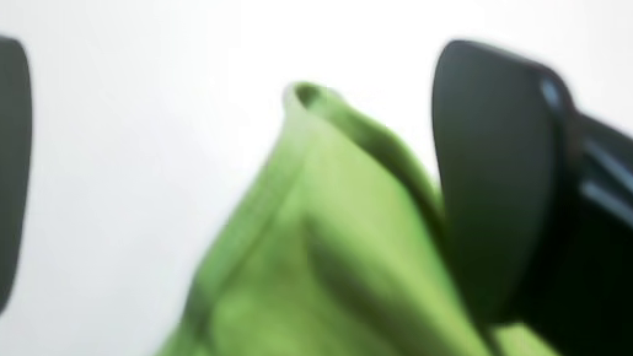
Depth-wise, which is further back, the shirt at pixel (304, 334) or the spot at (543, 5)?
A. the spot at (543, 5)
B. the shirt at pixel (304, 334)
A.
How far away does the spot at (202, 84) sit from the point where this was shot?
A. 51.2 cm
B. 24.1 cm
C. 108.6 cm
D. 230.5 cm
B.
How far into the scene is the spot at (200, 106), counting from the camera?
A. 13.5 cm
B. 7.7 cm
C. 23.6 cm
C.
Need depth of the spot at (207, 38) from the camera.
A. 40.3 cm
B. 15.8 cm
C. 25.2 cm
D. 9.9 cm
C.
the depth at the spot at (177, 208)?
A. 4.7 cm
B. 46.3 cm
C. 21.5 cm
D. 10.0 cm
C.
Compute the depth of the spot at (248, 129) in camera coordinates.
A. 40.6 cm
B. 22.9 cm
B.
